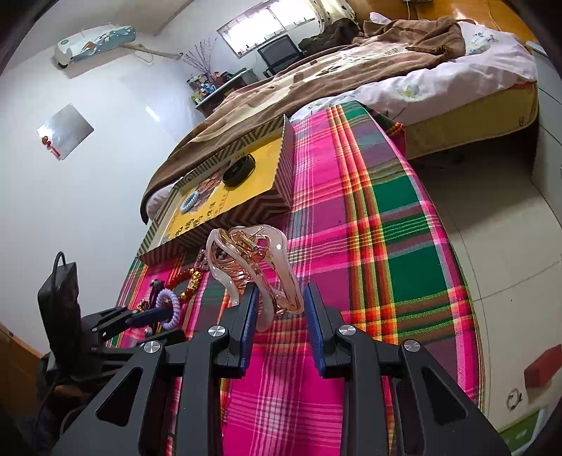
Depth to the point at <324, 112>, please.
Somewhere near 357 millimetres.
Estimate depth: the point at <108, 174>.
Roughly 1195 millimetres from the viewpoint.
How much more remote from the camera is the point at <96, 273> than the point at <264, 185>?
Looks like 730 millimetres.
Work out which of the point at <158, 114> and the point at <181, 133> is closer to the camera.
The point at <158, 114> is nearer the lens.
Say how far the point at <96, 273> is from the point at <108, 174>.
Estimated: 736 millimetres.
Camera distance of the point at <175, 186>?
488 millimetres from the camera.
